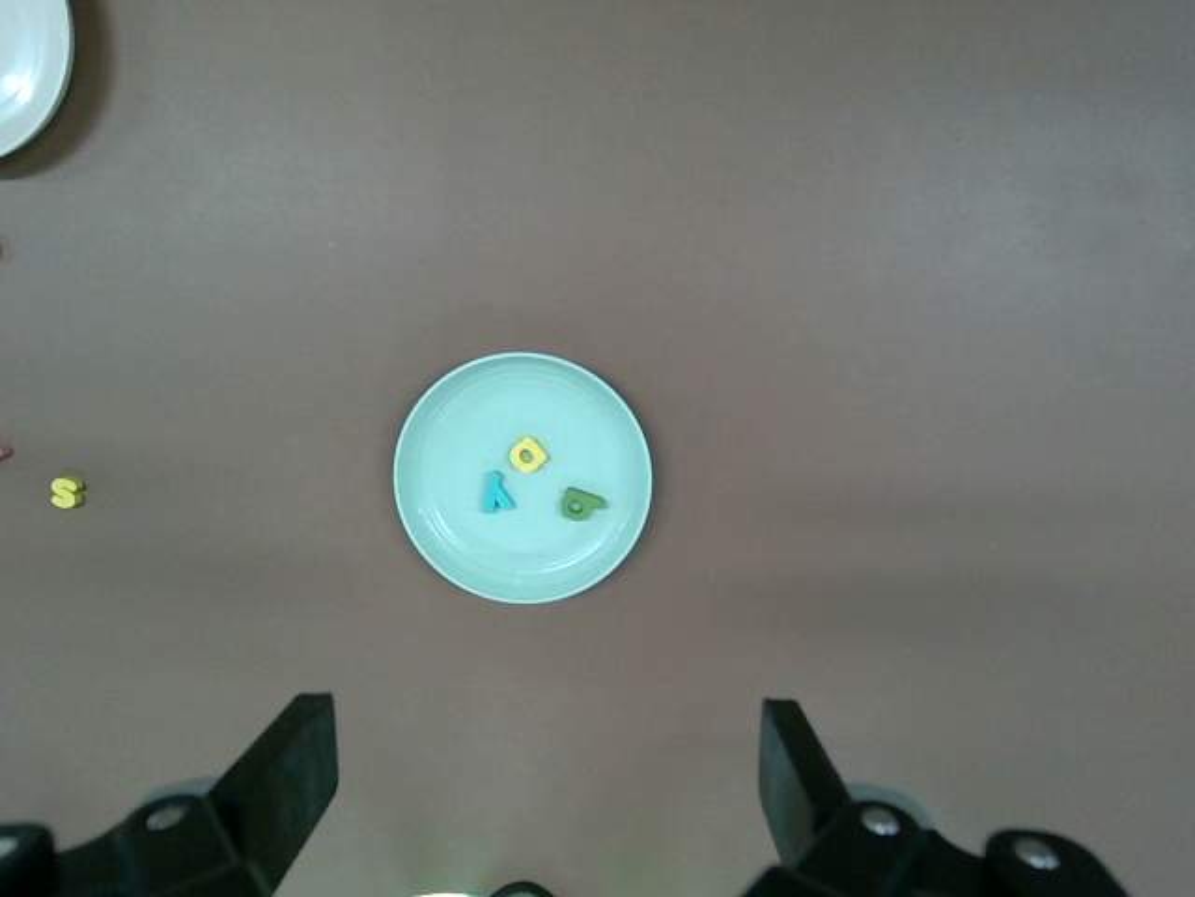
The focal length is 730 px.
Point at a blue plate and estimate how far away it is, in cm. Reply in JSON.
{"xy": [520, 527], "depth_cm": 58.4}
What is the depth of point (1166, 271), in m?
0.55
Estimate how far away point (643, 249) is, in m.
0.55
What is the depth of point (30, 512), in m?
0.59
